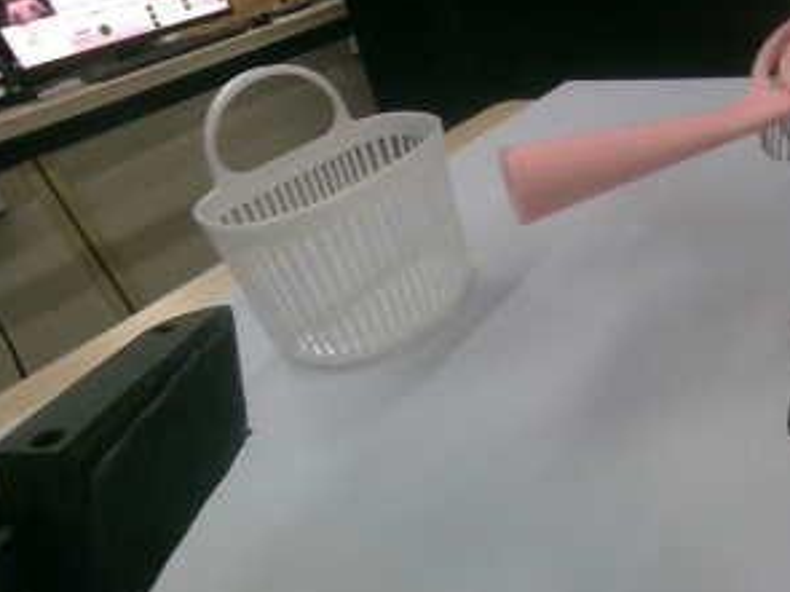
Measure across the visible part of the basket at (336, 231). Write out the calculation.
Physical size: about 12.1 cm
Edges: (209, 237), (450, 184)
Apparent size = sqrt((450 - 209)^2 + (237 - 184)^2) = 247 px
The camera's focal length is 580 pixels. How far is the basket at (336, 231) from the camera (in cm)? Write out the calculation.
Distance from the camera = focal length * physical size / apparent size = 580 * 12.1 / 247 = 28.4 cm
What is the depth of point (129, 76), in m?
1.198
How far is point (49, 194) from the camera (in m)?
1.232
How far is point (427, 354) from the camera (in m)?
0.301
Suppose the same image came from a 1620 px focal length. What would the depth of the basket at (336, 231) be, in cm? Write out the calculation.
Distance from the camera = focal length * physical size / apparent size = 1620 * 12.1 / 247 = 79.4 cm
